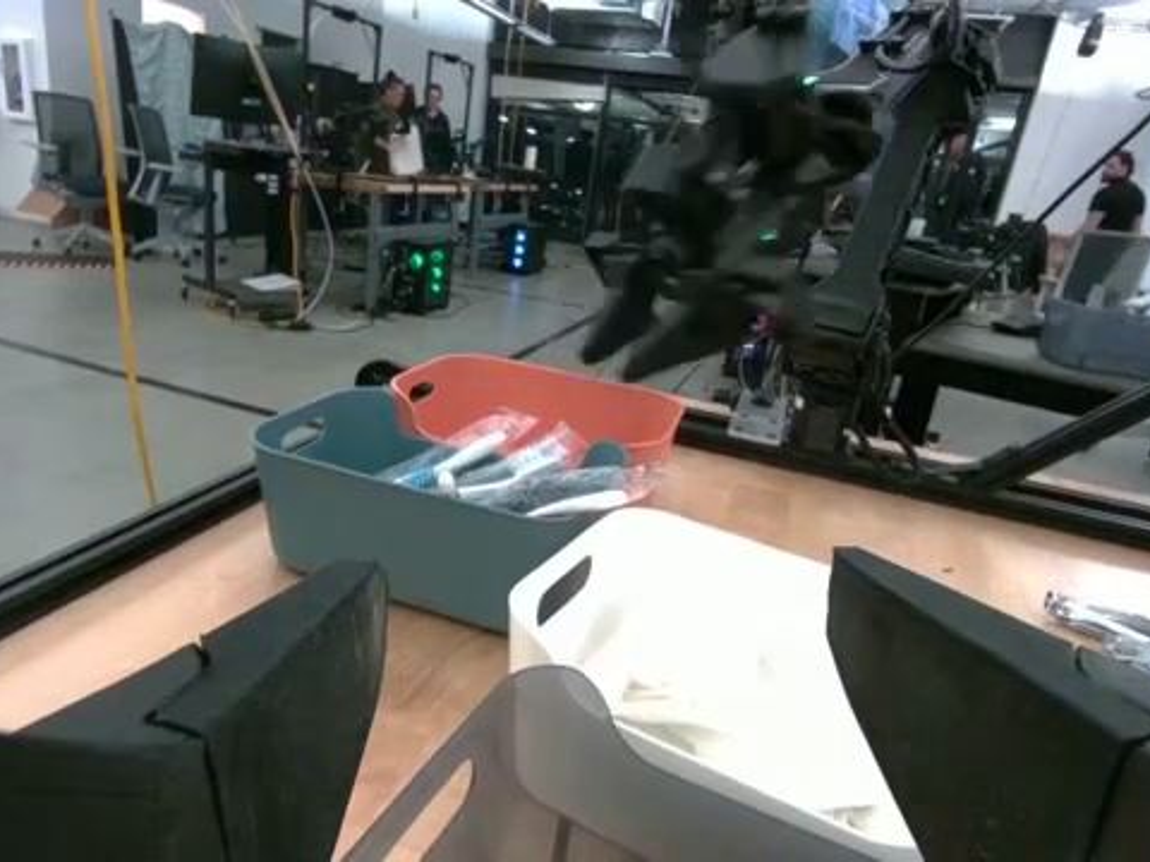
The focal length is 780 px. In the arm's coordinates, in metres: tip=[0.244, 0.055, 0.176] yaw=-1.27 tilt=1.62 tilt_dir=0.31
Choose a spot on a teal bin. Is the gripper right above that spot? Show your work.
Teal bin: pixel (456, 549)
Spot straight below the gripper: below the picture
Error right in the picture: about -0.036 m
Error up in the picture: about 0.258 m
Picture right, in the arm's axes = (cos(yaw), sin(yaw)) = (cos(-1.27), sin(-1.27)) = (0.296, -0.955)
Picture up, in the arm's axes = (-sin(yaw), cos(yaw)) = (0.955, 0.296)
Move = error right * picture right + error up * picture up = -0.036 * (0.296, -0.955) + 0.258 * (0.955, 0.296) = (0.236, 0.111) m
Goal = tip + move = (0.244, 0.055) + (0.236, 0.111) = (0.480, 0.166) m
Length of the move = sqrt(0.236^2 + 0.111^2) = 0.261 m
Lined up (within 0.02 m)? 0.261 >= 0.02, so no
